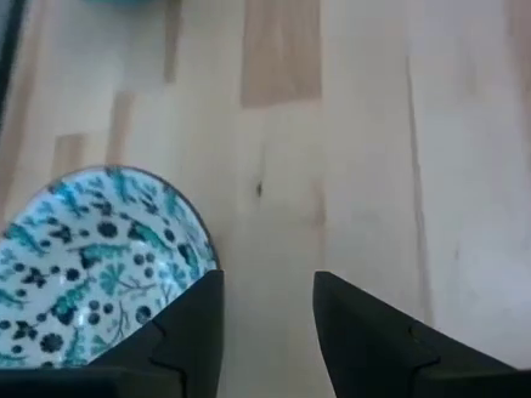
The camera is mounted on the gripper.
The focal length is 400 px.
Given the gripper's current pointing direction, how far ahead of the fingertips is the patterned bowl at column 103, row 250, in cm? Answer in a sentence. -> For the fingertips to be even with the patterned bowl at column 103, row 250, the arm must advance 9.2 cm.
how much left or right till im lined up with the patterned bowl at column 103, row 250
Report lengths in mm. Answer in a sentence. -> To line the gripper up with the patterned bowl at column 103, row 250, it needs to move 78 mm to the left.
